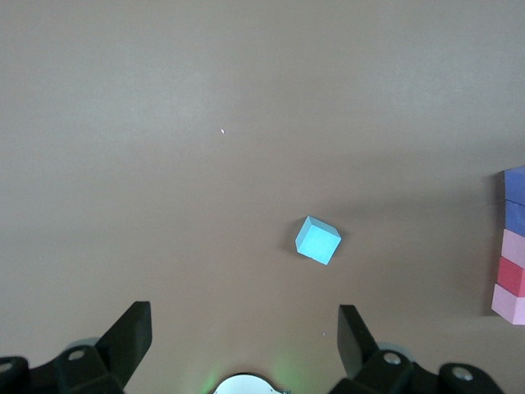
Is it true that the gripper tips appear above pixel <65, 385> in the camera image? yes
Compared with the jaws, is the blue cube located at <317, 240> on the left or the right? right
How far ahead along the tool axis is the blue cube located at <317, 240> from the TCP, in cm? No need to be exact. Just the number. 42
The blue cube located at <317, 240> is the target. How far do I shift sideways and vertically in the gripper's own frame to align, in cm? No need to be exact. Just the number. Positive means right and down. (11, 5)
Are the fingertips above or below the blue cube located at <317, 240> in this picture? below
